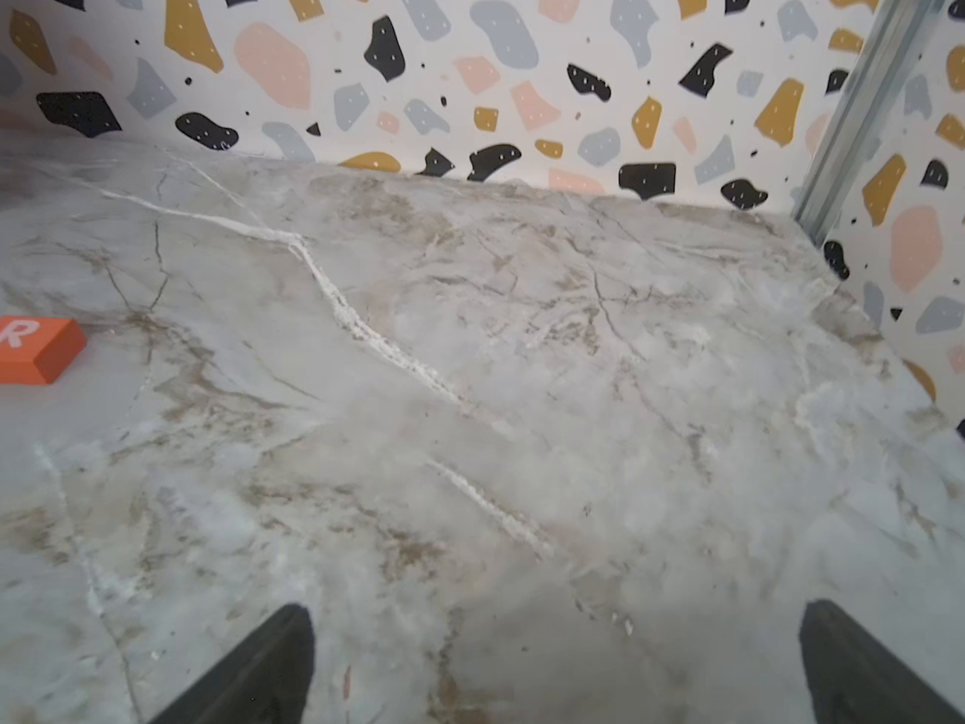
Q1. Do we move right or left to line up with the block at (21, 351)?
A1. left

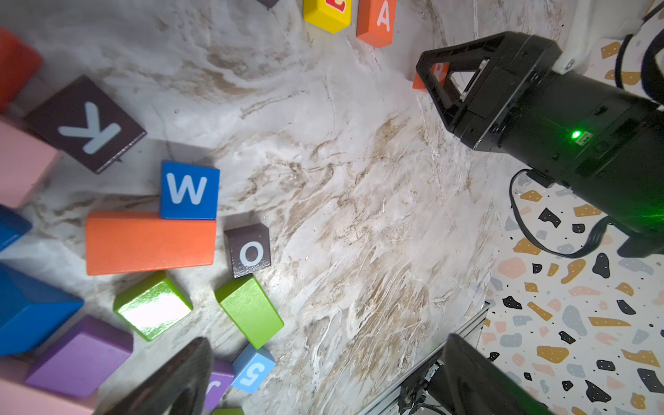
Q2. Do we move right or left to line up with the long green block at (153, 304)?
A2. left

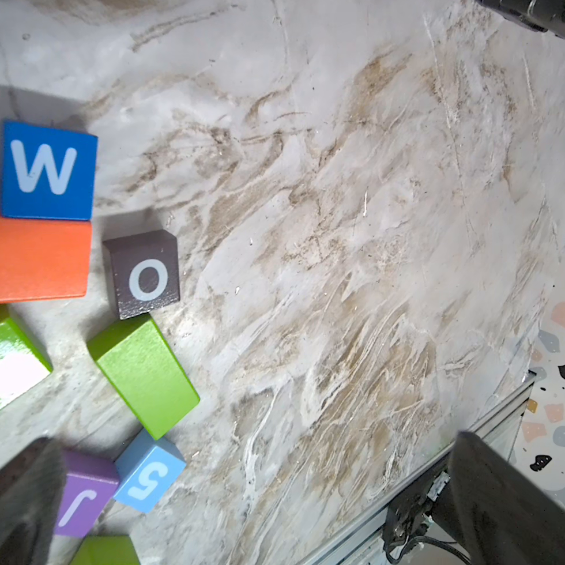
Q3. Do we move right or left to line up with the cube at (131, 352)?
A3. left

